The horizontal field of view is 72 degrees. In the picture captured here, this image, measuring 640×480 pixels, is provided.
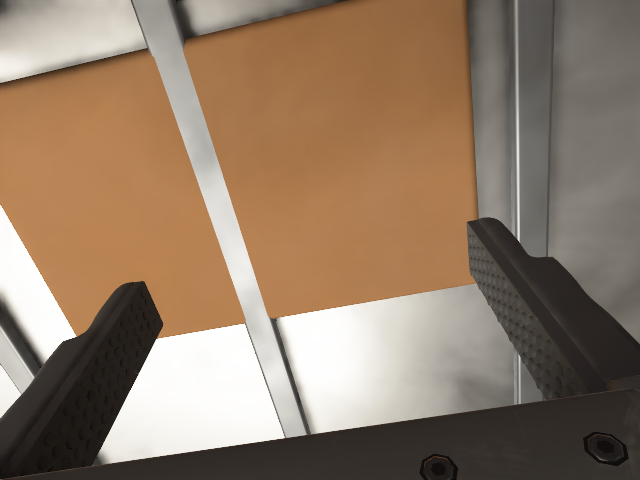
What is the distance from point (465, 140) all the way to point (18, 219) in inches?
8.21

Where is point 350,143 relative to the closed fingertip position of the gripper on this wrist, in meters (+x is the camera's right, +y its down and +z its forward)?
(0.018, -0.054, 0.038)

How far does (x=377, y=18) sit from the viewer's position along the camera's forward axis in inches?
6.71

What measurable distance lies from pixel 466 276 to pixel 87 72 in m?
0.194

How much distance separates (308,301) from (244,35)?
0.128 metres

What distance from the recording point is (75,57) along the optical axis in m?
0.184

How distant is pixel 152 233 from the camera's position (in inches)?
8.34

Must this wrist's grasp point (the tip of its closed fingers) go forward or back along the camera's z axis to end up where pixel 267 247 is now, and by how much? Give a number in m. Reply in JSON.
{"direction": "forward", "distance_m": 0.061}

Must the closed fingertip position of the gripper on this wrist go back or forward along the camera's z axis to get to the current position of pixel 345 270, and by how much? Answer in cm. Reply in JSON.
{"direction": "forward", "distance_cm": 6.7}

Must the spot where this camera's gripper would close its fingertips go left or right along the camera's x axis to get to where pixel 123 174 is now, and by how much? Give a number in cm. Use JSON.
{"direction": "left", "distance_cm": 8.3}

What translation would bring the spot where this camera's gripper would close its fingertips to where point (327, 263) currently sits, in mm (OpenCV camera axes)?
(9, -1, 65)

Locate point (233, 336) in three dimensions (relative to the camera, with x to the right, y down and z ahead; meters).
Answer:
(-0.049, 0.054, 0.250)

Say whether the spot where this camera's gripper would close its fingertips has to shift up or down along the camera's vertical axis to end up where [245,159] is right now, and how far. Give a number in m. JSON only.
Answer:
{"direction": "up", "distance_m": 0.048}

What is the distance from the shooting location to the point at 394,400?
0.893 ft

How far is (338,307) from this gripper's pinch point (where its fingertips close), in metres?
0.092

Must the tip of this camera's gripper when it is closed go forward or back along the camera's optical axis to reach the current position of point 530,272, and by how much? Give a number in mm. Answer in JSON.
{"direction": "back", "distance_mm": 43}

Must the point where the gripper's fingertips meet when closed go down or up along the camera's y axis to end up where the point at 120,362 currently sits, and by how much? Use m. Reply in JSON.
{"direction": "down", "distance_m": 0.024}

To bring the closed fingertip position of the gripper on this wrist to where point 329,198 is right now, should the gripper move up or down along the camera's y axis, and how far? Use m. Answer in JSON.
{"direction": "up", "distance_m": 0.032}

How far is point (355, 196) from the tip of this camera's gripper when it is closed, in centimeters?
6.3

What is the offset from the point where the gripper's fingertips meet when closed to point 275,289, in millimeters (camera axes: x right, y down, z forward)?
(-18, 13, 72)
